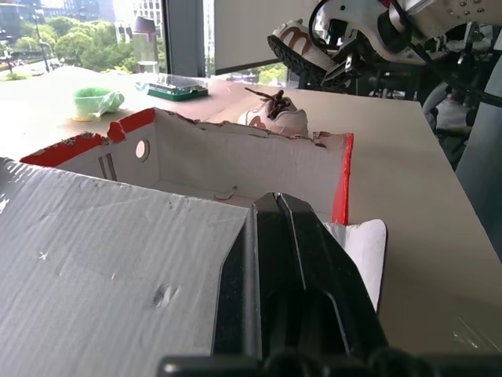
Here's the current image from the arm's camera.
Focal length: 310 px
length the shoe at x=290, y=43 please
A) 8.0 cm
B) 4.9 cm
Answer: A)
